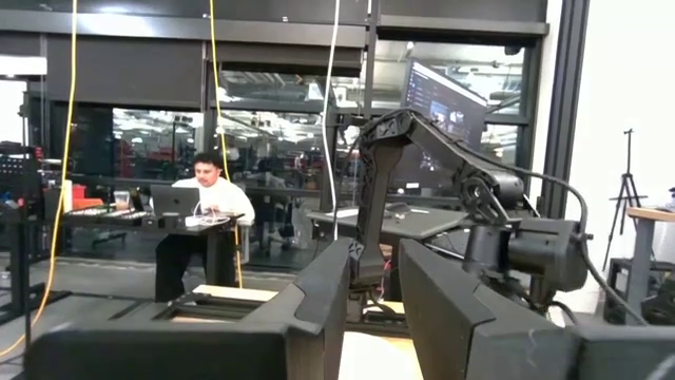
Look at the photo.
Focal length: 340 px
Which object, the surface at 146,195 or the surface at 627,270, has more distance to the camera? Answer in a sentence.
The surface at 627,270 is the more distant one.
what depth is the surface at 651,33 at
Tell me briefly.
Around 3.10 m.
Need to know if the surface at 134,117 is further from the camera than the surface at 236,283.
Yep
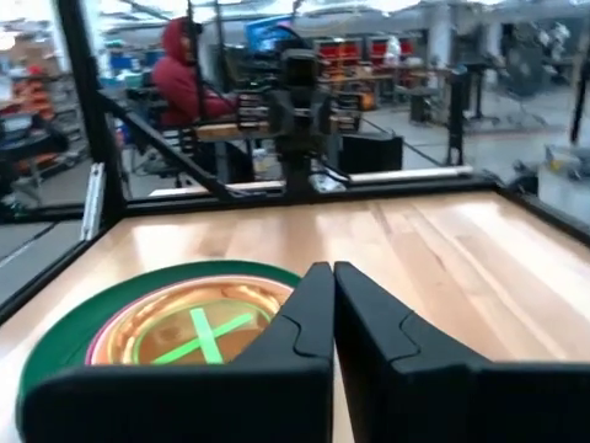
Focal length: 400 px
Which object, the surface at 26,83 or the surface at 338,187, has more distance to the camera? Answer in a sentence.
The surface at 26,83 is the more distant one.
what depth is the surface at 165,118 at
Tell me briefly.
Around 2.05 m.
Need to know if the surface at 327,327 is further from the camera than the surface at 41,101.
Nope
